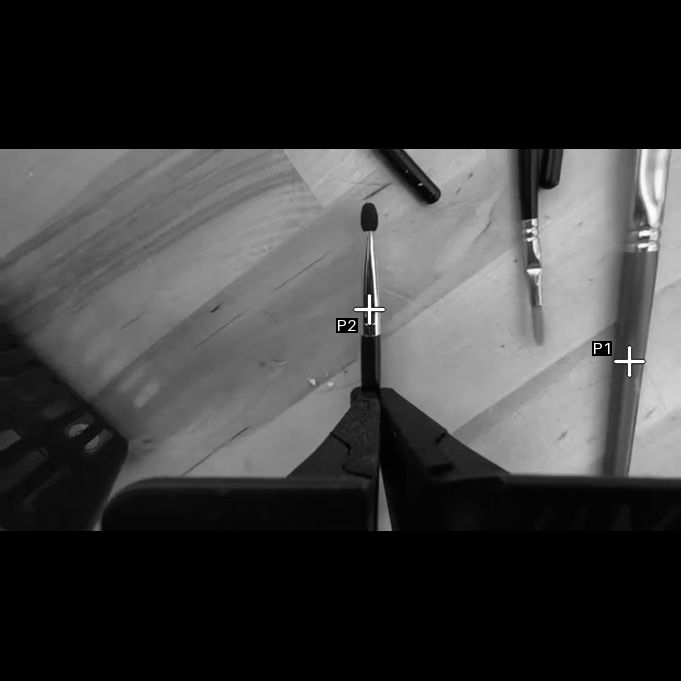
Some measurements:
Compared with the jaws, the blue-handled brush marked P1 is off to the right.
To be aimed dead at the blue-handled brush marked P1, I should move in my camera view up.
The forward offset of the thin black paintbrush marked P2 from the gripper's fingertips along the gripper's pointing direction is 0.7 centimeters.
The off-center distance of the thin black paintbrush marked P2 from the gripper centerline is 0.2 centimeters left.
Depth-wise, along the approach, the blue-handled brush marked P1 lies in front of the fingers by 1.0 centimeters.
